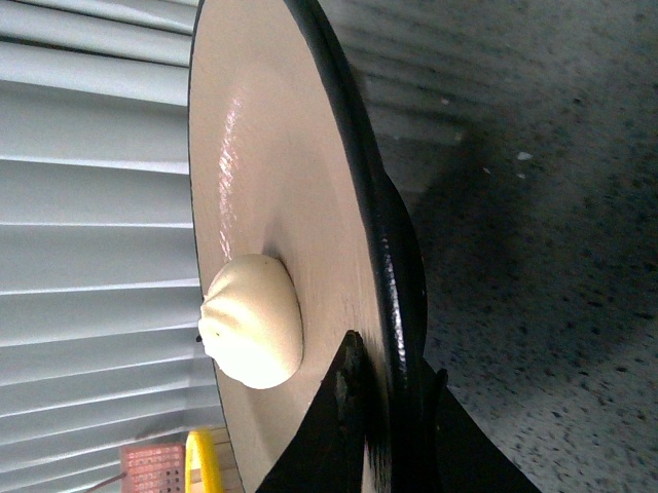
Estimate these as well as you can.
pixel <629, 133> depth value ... 4.2 inches.
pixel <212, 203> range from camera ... 9.6 inches.
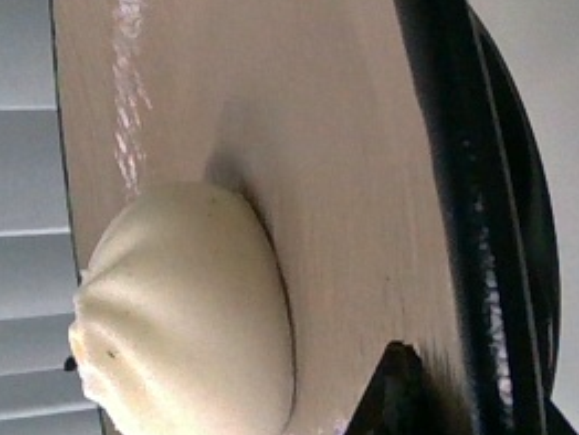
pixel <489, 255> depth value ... 2.5 inches.
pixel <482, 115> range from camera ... 2.5 inches.
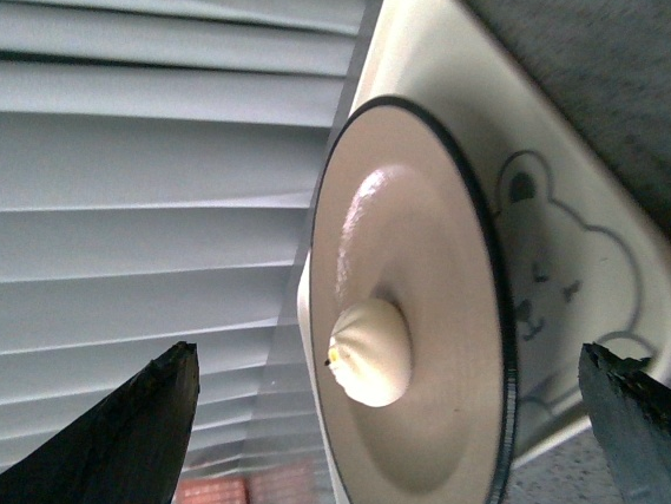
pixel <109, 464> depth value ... 2.7 inches.
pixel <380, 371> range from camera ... 9.5 inches.
